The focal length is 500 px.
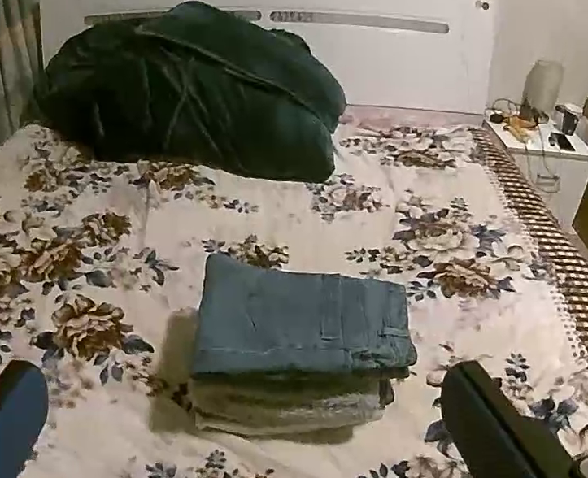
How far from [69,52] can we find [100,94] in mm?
404

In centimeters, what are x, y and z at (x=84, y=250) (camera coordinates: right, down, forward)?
(-45.5, 2.8, 102.0)

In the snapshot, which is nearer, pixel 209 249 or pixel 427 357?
pixel 427 357

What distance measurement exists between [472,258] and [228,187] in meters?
0.640

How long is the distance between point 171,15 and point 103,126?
0.435m

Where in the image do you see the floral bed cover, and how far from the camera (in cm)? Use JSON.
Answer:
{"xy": [73, 236], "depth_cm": 105.4}

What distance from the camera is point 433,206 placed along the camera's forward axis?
1288 millimetres

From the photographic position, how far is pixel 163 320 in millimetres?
893

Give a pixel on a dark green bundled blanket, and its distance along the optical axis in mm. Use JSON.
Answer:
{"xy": [189, 90], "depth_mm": 1295}

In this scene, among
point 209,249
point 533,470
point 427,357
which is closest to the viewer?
point 533,470

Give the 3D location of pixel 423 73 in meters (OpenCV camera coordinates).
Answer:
(0.512, -0.633, 1.813)

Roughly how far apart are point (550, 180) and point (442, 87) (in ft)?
1.873

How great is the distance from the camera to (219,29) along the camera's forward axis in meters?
1.414

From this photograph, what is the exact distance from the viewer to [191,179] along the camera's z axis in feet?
4.237

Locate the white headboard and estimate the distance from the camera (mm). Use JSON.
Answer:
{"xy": [393, 25], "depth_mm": 1727}

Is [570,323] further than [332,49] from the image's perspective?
No

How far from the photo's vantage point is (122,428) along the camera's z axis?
0.699 m

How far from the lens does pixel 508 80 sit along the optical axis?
1.894 m

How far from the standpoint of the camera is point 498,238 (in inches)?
46.75

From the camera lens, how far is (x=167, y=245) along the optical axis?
106.6 centimetres
